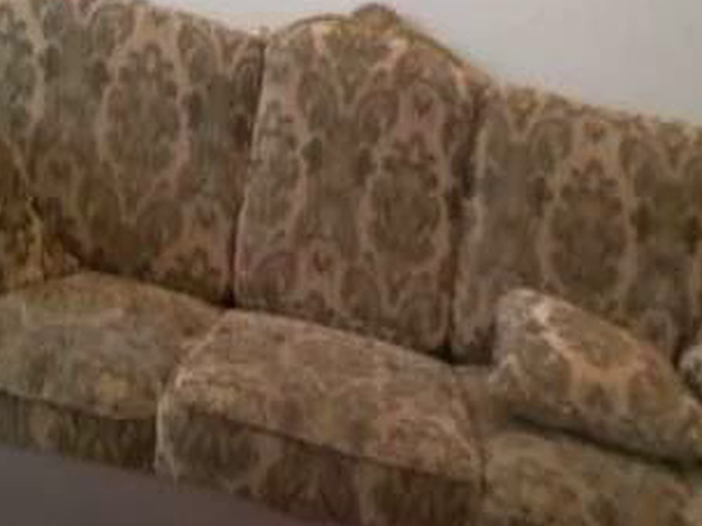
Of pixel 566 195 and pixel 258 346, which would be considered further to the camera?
pixel 566 195

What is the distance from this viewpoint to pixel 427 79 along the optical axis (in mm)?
1871

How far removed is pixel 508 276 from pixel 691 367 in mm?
441

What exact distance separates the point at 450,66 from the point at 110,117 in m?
0.84

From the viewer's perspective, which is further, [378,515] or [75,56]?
[75,56]

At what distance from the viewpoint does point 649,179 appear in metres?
1.83

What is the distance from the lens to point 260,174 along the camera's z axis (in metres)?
1.85

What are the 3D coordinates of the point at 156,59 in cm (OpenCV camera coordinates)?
(-47.9, -37.5, 186.2)

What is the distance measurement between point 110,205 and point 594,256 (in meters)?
1.17

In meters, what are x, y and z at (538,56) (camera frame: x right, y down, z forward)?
(0.516, -0.425, 2.118)

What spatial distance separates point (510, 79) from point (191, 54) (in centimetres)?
87.2

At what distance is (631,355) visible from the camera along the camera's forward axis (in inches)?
59.75

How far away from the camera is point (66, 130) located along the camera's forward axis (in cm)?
183.4

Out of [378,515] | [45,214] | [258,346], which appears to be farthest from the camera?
[45,214]

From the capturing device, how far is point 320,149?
72.78 inches

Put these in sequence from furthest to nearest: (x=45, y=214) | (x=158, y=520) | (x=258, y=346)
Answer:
(x=45, y=214) → (x=258, y=346) → (x=158, y=520)

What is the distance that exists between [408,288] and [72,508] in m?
1.12

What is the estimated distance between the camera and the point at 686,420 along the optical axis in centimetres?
141.2

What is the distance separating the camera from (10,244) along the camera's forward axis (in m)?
1.56

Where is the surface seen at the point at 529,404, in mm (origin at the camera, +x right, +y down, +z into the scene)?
(342, 204, 1448)

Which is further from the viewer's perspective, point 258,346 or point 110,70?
point 110,70

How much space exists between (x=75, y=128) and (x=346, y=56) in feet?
2.22

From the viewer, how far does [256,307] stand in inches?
72.03
